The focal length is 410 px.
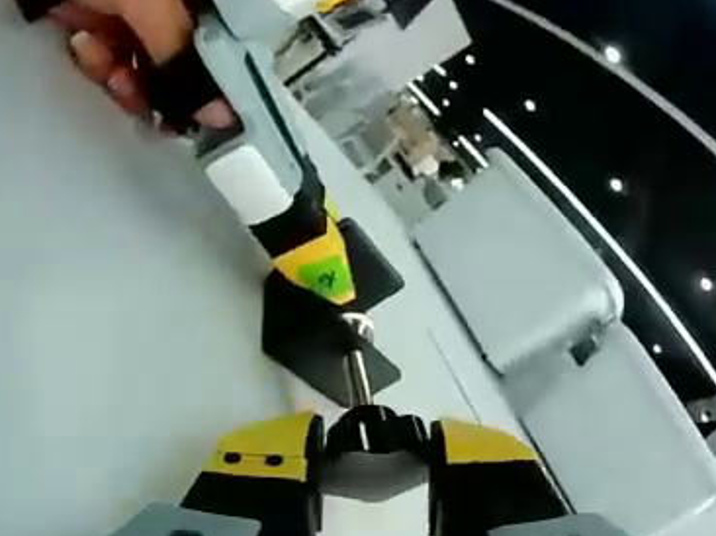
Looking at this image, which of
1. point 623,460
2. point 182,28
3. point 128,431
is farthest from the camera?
point 623,460

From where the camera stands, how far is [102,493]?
0.065 meters

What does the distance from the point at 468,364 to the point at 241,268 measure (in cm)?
46.6

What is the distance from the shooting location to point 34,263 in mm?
81

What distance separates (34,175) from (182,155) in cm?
10.0

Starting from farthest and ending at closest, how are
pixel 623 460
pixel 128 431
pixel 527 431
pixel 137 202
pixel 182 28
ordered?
pixel 527 431
pixel 623 460
pixel 137 202
pixel 182 28
pixel 128 431

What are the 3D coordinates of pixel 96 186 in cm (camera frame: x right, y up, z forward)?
(-8.9, 2.5, 11.7)

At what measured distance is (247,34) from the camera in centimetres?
11.1

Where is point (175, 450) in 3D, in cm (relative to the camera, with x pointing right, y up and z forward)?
(-4.7, -4.8, 9.2)

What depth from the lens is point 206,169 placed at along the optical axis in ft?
0.408

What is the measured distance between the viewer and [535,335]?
693 mm

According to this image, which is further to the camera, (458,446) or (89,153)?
(89,153)

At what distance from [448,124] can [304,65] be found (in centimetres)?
356.4

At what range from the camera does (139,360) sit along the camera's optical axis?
0.100m

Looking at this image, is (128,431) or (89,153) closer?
(128,431)

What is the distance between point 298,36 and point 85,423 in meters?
2.110

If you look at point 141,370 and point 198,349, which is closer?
point 141,370

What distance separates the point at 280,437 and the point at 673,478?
69.9 cm

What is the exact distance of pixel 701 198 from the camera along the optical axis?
8.843ft

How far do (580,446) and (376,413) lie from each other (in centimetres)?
64.8

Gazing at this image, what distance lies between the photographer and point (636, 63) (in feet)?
8.002

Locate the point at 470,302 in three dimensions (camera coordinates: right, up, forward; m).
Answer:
(0.220, -0.070, 0.788)

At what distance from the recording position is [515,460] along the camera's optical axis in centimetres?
7.8
